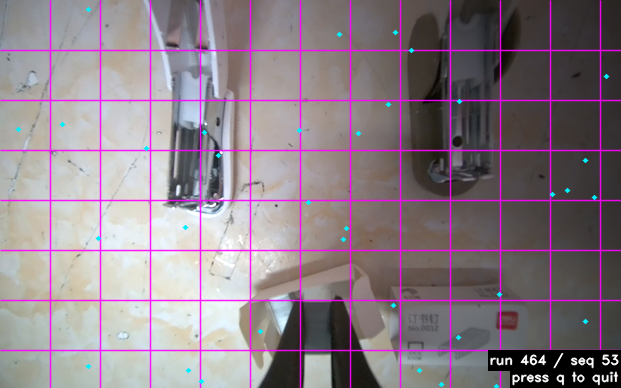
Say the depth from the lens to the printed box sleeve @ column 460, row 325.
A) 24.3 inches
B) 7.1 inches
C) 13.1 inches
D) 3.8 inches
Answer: D
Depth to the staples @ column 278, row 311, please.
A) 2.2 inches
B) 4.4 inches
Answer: B
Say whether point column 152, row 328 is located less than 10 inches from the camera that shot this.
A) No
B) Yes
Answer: B
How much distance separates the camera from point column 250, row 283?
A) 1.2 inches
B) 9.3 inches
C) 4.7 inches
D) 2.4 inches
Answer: C
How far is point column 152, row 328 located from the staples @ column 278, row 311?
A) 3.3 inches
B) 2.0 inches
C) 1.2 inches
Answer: A
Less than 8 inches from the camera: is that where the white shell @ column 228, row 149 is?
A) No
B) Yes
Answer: B
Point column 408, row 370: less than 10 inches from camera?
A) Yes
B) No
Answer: A
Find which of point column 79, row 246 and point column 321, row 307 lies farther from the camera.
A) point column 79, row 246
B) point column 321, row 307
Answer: A
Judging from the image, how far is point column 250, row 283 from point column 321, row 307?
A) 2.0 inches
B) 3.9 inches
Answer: A
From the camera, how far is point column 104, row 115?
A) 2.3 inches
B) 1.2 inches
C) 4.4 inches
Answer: C
